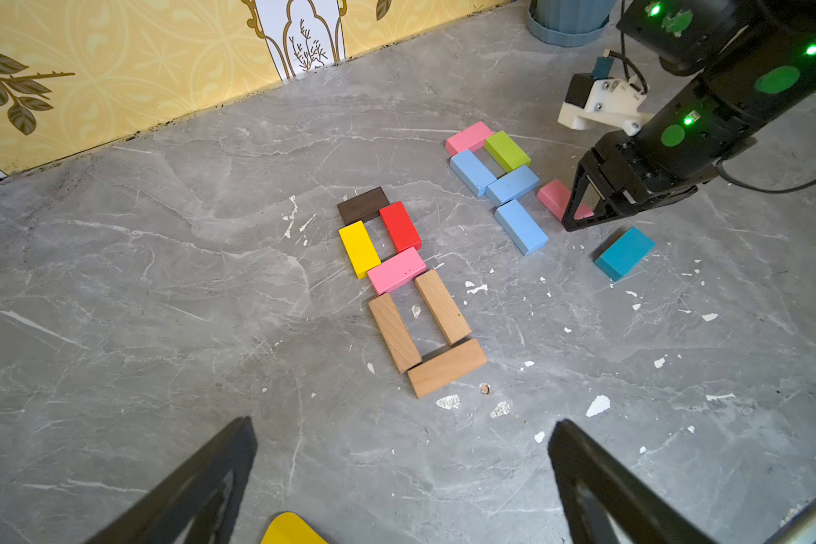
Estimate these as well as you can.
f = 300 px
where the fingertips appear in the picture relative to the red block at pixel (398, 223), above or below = Below
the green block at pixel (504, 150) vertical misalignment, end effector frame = Up: 31 millimeters
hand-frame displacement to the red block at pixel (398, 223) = Right: 3 millimeters, then down: 35 millimeters, then forward: 275 millimeters
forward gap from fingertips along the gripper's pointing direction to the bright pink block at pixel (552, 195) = 297 millimeters
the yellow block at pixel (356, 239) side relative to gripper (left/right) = Left
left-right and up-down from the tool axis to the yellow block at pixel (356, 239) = Left: 46 millimeters, then down: 48 millimeters
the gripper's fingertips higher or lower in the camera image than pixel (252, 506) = Higher
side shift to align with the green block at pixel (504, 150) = Right: 140 millimeters
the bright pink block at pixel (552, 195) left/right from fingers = Right: 187 millimeters
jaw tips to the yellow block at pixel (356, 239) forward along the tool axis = 262 millimeters
